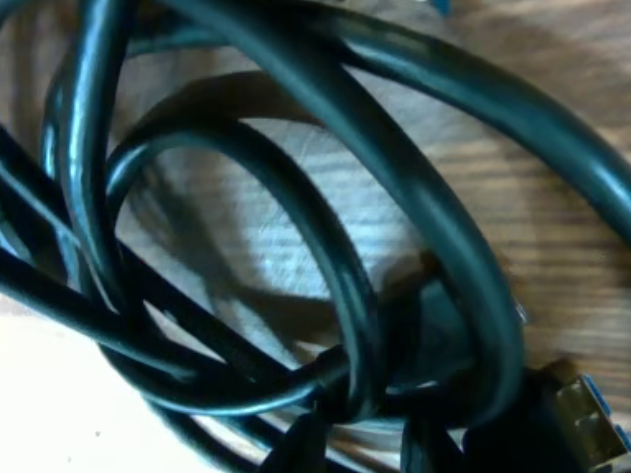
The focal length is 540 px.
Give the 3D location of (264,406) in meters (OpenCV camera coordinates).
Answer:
(-0.009, 0.030, 0.097)

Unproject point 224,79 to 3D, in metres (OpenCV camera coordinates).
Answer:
(-0.013, -0.023, 0.081)

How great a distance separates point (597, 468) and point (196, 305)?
0.075 m

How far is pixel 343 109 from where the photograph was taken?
0.061 metres

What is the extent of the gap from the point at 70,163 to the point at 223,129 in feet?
0.078

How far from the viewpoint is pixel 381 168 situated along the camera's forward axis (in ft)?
0.201

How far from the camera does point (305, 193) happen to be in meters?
0.077

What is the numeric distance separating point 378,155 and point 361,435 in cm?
7.2

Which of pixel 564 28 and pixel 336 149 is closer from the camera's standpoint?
pixel 564 28

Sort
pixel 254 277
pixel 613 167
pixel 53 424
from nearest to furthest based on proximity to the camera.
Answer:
pixel 613 167, pixel 254 277, pixel 53 424

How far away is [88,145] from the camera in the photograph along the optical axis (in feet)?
0.265

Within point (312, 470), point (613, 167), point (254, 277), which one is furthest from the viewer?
point (254, 277)

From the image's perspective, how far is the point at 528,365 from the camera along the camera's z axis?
0.082 m

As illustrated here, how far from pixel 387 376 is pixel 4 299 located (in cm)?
12.9

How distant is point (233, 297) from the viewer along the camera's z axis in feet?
0.359

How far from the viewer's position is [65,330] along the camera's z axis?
156mm

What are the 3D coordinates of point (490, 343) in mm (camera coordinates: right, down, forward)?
(23, 14, 69)

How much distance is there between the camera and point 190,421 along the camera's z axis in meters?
0.134

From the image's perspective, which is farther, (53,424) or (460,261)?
(53,424)

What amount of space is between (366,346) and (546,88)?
0.142 ft

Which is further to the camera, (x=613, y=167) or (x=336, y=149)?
(x=336, y=149)

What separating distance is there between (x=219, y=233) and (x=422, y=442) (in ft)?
0.168

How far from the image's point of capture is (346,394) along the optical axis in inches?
3.45
